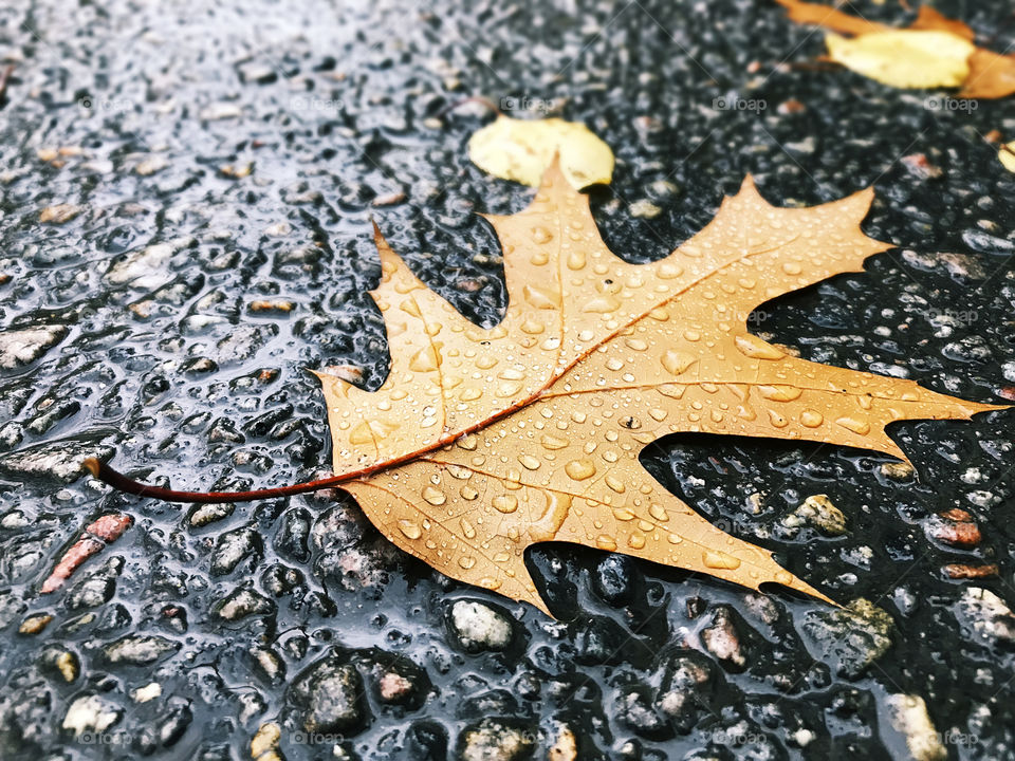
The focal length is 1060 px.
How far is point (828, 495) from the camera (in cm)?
18.4
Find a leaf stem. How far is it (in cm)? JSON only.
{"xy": [201, 496], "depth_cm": 17.5}
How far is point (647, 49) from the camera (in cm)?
29.6
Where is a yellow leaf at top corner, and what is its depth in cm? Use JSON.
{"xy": [905, 57], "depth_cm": 28.6}
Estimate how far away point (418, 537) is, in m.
0.168
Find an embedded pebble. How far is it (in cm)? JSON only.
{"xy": [480, 626], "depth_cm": 16.7}
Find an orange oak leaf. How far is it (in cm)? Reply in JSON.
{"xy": [594, 390], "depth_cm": 18.3}
